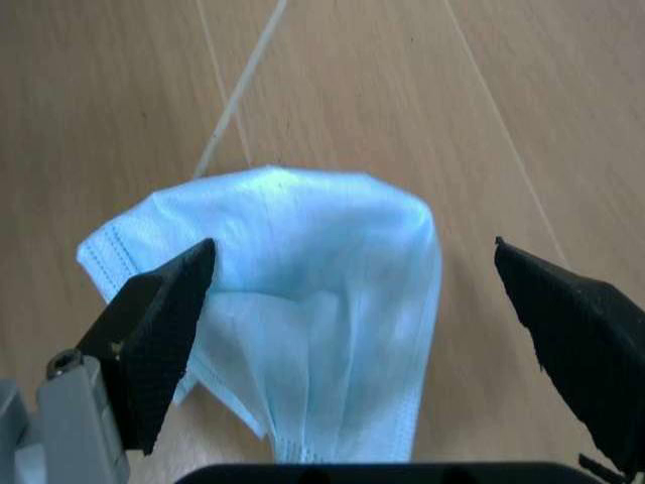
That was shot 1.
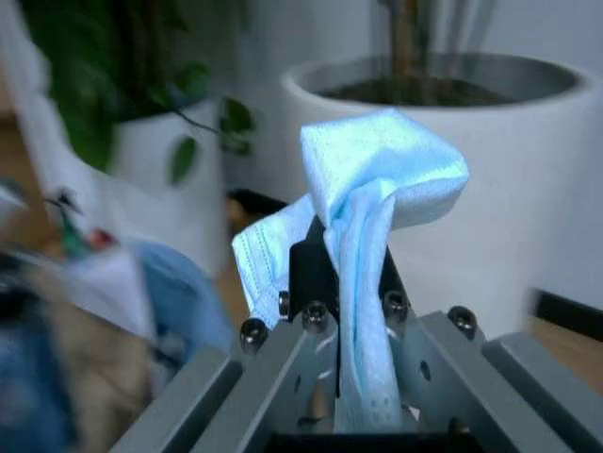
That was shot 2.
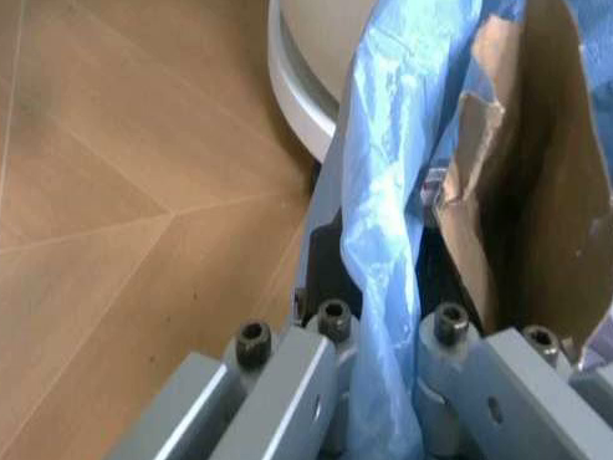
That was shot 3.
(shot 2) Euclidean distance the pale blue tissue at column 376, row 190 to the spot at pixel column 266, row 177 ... 43.8 inches
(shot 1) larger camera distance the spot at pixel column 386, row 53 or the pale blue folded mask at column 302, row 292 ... The spot at pixel column 386, row 53
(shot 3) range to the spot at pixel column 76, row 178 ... 20.7 inches
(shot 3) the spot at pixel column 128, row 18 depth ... 25.2 inches
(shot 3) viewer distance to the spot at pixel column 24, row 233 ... 19.5 inches
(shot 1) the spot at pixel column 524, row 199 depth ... 7.5 inches
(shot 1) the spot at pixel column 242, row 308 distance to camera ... 5.2 inches
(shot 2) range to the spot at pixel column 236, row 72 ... 44.4 inches
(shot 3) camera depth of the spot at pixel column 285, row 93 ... 19.5 inches
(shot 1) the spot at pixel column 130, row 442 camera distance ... 2.9 inches
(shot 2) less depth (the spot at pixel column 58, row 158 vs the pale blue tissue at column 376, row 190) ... The pale blue tissue at column 376, row 190
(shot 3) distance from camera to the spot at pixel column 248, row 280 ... 19.3 inches
